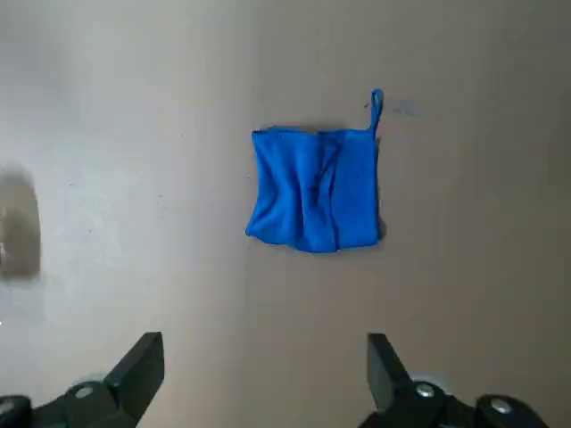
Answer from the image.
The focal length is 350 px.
Camera view: the dishcloth at (314, 189) left or right of the gripper?
right

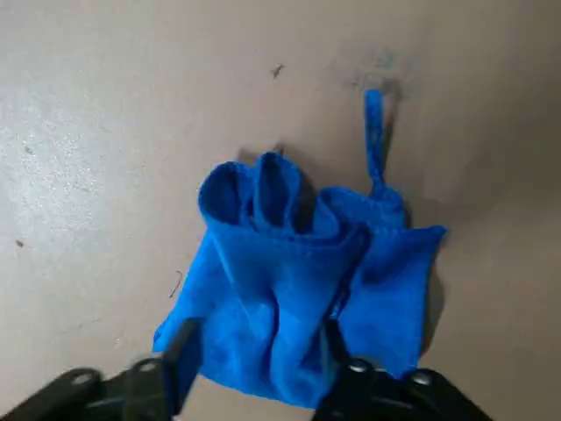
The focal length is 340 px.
Camera view: the cloth at (288, 264) left or right of the gripper?
right

